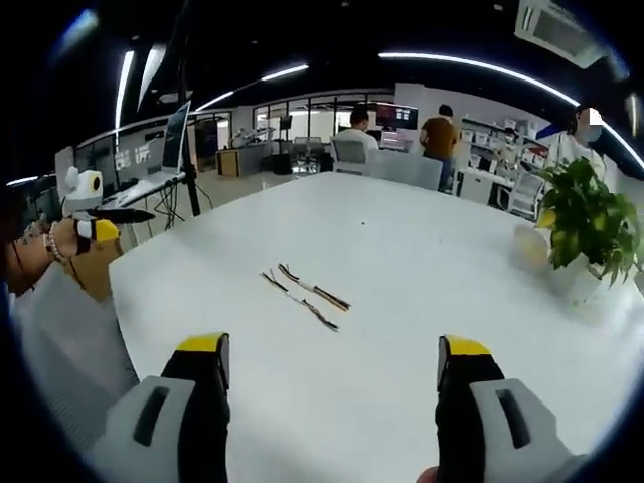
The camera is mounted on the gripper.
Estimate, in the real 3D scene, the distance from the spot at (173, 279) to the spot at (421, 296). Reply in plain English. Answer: That's roughly 465 mm.
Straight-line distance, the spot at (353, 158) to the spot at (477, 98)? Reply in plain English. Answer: Just about 4391 mm.
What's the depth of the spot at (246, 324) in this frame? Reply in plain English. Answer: Around 270 mm.
